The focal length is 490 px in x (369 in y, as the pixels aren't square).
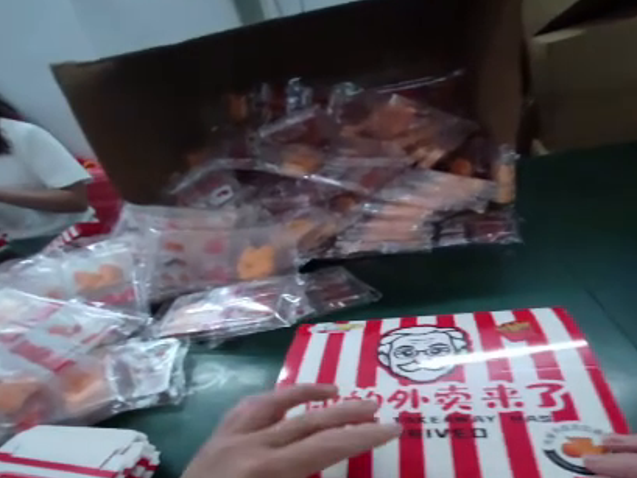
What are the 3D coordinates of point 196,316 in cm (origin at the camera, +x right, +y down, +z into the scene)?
(-17.3, 14.2, 67.7)

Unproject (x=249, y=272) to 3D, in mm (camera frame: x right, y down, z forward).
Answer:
(-103, 67, 734)

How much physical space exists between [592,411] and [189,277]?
1.989 feet

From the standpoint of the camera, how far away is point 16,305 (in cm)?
70.5

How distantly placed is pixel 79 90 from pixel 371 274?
0.569m

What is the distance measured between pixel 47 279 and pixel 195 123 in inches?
19.81

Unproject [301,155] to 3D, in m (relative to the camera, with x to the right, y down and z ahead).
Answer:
(-0.032, -0.193, 0.999)

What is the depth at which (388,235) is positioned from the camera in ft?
2.704

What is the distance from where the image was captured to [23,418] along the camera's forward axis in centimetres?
47.1

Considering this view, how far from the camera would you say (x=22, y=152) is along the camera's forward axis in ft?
4.605

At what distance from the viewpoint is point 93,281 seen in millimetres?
746

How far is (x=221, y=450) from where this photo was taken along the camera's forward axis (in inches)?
7.78

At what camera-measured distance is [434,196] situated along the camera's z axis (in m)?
0.813

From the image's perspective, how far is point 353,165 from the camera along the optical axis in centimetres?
90.1

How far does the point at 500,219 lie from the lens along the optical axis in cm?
83.4
